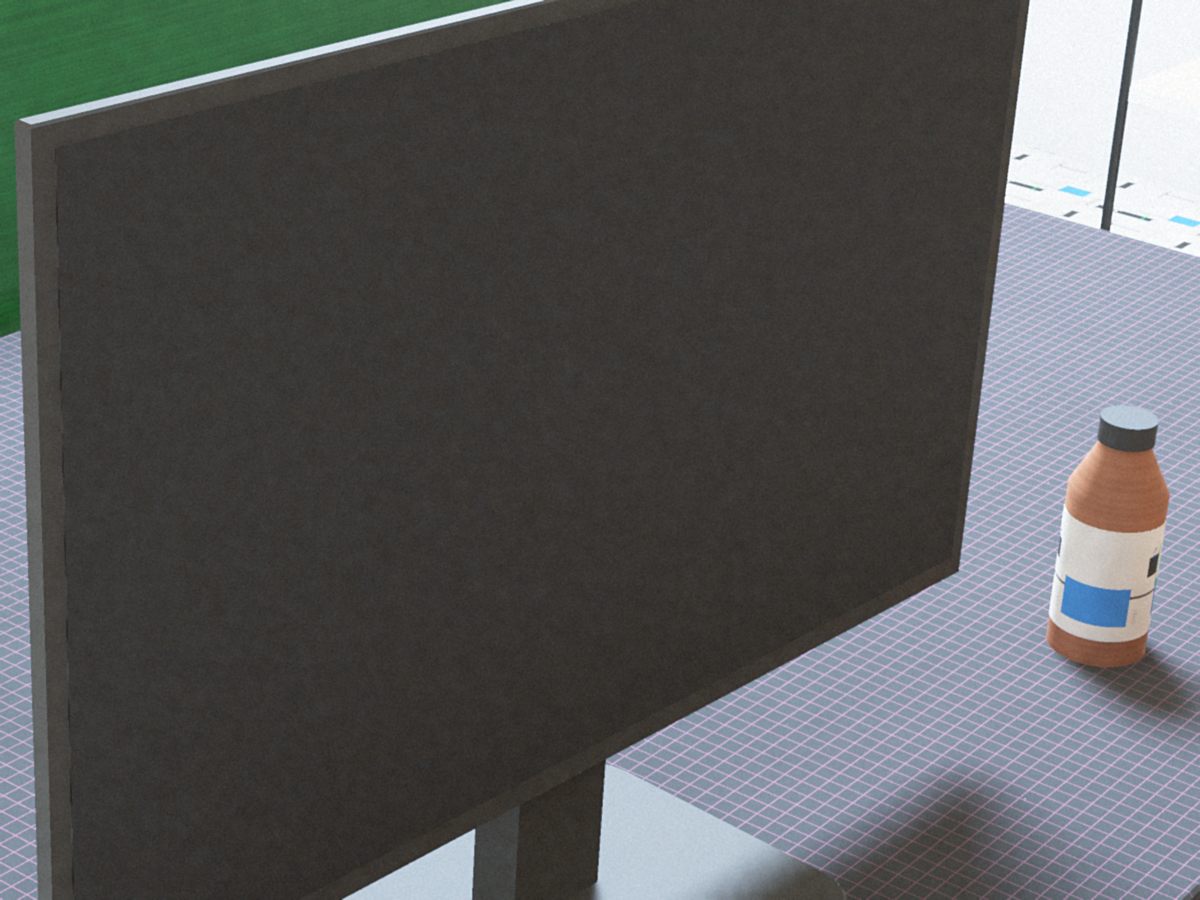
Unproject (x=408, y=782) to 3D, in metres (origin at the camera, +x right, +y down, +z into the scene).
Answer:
(-0.075, 0.131, 1.102)

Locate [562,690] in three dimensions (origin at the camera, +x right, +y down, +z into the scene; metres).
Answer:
(-0.016, 0.100, 1.161)

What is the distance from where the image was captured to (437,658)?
109.0cm

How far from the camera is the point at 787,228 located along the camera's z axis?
1.176m

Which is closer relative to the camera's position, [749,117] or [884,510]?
[749,117]

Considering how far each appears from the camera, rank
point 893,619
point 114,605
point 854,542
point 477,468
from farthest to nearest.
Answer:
point 893,619, point 854,542, point 477,468, point 114,605

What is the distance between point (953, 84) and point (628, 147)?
0.221 m

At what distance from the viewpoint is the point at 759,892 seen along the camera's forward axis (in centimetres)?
124.6

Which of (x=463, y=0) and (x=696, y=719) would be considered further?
(x=463, y=0)

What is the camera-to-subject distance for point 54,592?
0.924 m

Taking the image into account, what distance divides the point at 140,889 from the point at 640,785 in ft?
1.211

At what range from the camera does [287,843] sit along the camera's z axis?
1.057m

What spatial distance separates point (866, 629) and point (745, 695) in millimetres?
104

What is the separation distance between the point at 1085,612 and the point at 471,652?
1.555 ft

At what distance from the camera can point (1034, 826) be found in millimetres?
1329

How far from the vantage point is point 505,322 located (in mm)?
1055

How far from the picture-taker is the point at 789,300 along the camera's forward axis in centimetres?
119.5

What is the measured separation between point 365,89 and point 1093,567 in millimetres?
629

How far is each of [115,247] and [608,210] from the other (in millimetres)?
246

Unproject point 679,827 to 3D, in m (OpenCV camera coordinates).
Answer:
(0.037, 0.174, 1.291)

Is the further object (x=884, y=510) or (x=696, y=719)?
(x=696, y=719)

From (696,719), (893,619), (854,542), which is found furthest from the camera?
(893,619)

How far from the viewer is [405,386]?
102.4cm
